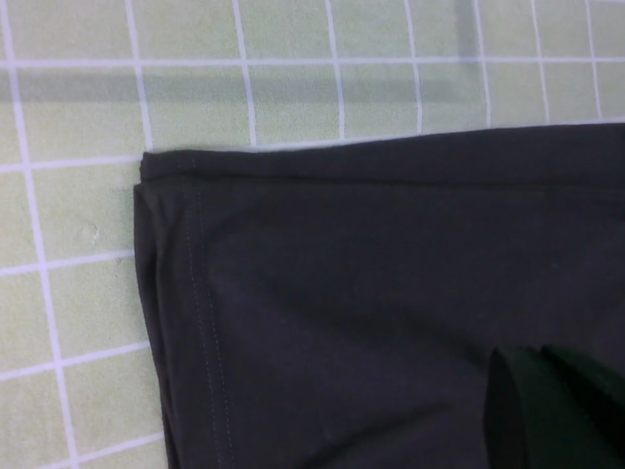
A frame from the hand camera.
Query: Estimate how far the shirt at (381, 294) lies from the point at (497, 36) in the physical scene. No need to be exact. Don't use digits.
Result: seventeen centimetres
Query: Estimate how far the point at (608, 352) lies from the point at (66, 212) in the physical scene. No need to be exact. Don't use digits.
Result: thirty-three centimetres
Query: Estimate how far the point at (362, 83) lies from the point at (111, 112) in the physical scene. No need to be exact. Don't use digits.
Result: twelve centimetres
